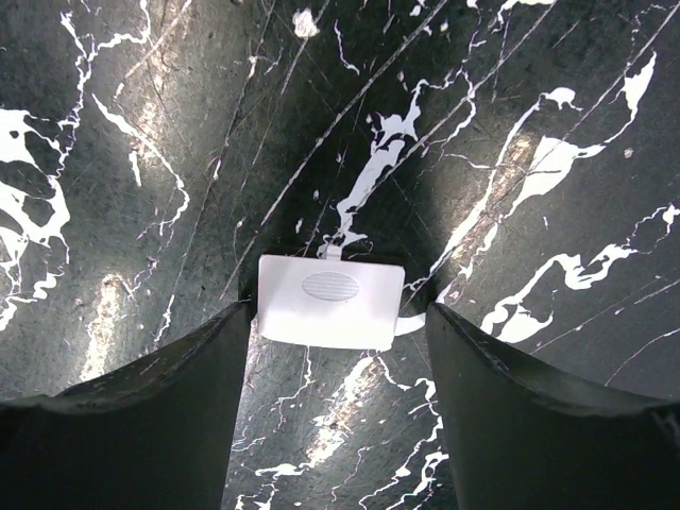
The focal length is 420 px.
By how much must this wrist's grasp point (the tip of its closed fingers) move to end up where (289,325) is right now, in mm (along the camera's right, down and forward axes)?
(-18, 4, 0)

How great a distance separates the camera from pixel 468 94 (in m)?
0.11

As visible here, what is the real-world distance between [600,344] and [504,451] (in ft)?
0.35

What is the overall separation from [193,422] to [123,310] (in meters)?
0.08

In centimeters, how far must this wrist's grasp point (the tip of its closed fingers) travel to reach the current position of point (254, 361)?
4.3

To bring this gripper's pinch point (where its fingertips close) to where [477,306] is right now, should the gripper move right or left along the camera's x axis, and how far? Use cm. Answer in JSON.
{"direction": "right", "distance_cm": 5.0}

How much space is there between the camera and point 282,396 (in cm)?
17.5

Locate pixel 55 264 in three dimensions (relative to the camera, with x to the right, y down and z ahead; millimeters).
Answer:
(-100, 2, 142)

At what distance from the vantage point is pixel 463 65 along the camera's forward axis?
11.0cm

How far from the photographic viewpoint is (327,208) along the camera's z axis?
0.431ft

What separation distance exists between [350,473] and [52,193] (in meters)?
0.17

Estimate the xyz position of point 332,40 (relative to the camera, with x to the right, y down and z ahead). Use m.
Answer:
(-0.003, -0.057, 0.107)

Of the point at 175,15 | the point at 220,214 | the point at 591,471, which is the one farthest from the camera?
the point at 220,214

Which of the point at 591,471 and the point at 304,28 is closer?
the point at 591,471

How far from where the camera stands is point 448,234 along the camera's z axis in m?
0.14

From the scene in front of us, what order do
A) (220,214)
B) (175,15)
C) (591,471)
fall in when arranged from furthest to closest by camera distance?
(220,214) → (175,15) → (591,471)

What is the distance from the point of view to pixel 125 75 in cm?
11.2

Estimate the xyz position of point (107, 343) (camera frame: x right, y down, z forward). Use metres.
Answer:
(-0.092, 0.033, 0.161)

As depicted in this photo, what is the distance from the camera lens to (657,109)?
0.12m

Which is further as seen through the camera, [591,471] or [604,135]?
[604,135]

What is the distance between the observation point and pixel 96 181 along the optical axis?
127 mm

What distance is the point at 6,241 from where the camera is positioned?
138mm

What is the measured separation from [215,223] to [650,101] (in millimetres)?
132

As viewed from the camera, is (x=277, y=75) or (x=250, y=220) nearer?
(x=277, y=75)

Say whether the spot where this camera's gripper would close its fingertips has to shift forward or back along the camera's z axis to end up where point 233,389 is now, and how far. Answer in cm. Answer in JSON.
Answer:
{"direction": "back", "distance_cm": 2.5}

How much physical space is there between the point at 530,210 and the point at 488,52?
5.0 centimetres

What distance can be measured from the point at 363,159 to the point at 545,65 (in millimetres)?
54
